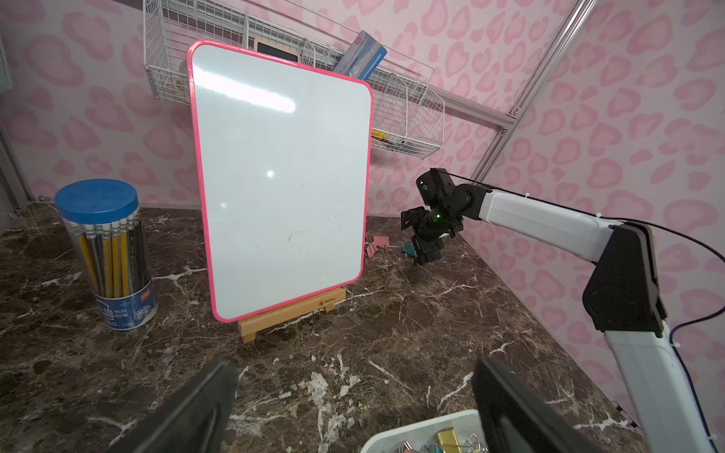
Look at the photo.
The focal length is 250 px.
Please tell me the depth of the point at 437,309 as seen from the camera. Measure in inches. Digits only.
23.6
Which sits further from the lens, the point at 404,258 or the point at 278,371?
point at 404,258
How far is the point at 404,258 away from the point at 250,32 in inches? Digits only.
23.0
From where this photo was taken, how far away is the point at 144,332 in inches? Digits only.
14.9
